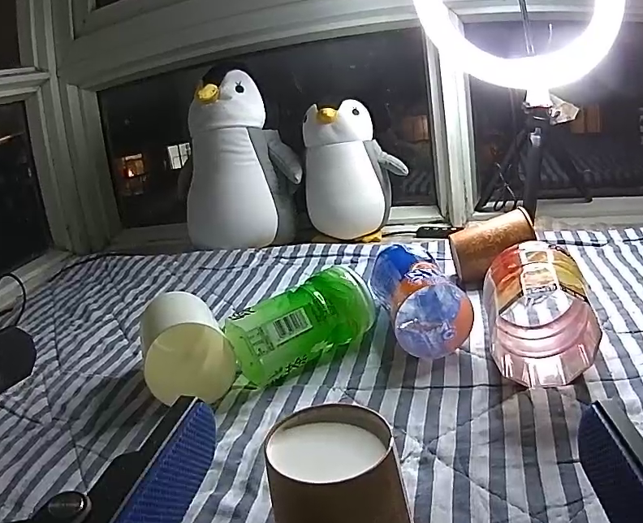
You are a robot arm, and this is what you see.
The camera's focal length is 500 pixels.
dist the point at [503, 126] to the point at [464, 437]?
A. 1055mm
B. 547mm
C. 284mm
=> B.
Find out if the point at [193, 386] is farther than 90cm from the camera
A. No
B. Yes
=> A.
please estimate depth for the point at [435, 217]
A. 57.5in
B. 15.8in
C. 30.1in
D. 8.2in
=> C.
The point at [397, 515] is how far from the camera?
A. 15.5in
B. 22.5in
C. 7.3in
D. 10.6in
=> C.
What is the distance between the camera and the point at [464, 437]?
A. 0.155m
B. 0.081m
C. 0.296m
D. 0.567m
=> C.
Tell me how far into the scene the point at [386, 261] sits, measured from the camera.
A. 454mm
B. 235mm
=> A.
